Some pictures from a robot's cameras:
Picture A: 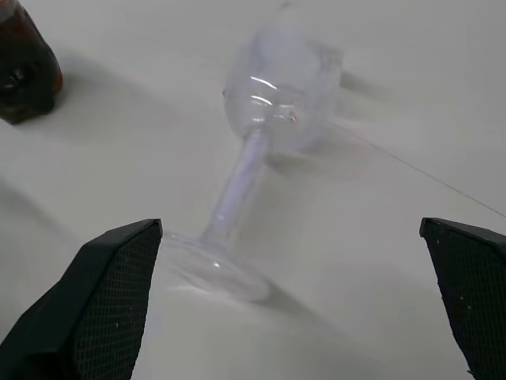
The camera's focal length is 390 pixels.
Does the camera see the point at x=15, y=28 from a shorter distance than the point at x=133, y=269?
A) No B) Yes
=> A)
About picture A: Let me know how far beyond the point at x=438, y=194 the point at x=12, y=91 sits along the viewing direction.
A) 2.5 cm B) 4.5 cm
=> B)
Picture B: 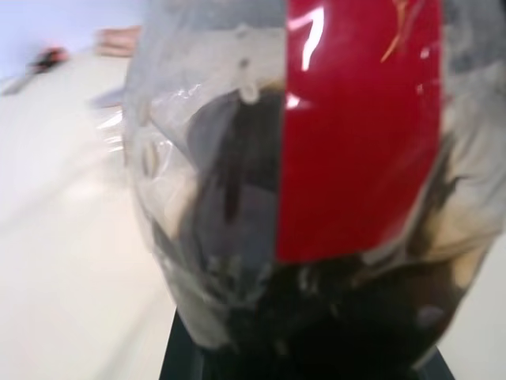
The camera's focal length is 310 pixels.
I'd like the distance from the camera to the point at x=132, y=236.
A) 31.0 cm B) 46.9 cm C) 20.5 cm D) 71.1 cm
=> C)
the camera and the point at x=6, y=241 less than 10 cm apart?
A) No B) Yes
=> A)
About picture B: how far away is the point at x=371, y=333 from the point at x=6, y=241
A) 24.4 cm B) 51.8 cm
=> A)
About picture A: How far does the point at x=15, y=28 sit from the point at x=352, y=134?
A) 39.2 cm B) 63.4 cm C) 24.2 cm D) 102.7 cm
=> C)
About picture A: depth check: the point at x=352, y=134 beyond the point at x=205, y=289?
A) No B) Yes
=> B)
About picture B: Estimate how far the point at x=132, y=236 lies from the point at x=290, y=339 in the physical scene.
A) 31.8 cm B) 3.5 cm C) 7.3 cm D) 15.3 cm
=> D)
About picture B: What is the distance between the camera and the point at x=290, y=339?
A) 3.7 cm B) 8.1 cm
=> B)
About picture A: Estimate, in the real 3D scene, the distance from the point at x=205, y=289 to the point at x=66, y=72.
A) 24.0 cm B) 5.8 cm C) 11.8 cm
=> A)
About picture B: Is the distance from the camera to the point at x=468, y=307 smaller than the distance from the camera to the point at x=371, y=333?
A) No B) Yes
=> A)
